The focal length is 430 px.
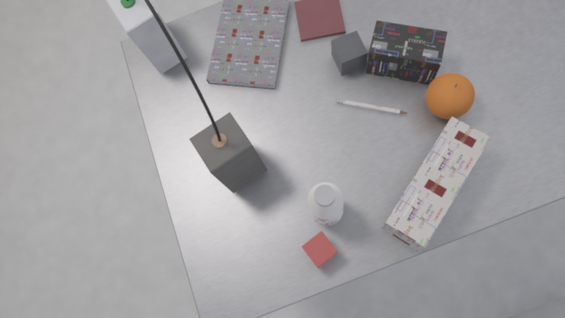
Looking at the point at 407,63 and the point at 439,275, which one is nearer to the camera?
the point at 407,63

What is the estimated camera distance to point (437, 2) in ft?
2.683

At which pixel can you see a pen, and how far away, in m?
[369, 106], 0.767 m

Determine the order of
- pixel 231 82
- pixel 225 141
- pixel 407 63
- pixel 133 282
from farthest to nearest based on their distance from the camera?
1. pixel 133 282
2. pixel 231 82
3. pixel 407 63
4. pixel 225 141

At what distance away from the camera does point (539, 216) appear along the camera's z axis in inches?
57.65

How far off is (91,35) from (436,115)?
5.541ft

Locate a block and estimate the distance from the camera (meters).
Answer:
(349, 53), 0.756 meters

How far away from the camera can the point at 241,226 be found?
74.3 cm

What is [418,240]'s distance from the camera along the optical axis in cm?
63.3

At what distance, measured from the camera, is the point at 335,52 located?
0.773 metres

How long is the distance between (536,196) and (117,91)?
1.608 meters

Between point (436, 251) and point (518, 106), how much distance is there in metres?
0.846

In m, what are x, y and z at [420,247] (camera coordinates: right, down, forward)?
(0.208, 0.133, 0.648)

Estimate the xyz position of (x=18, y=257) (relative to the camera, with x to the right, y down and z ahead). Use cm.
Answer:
(-101.5, 38.0, 165.8)

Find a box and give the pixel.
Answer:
(436,184)

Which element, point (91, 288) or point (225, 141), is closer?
point (225, 141)

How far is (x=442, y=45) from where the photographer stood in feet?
2.322

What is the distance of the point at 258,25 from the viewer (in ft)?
2.733

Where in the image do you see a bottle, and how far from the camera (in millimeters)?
(326, 204), 609 millimeters

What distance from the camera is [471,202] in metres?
0.706

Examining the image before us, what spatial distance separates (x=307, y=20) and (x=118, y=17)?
0.343 meters
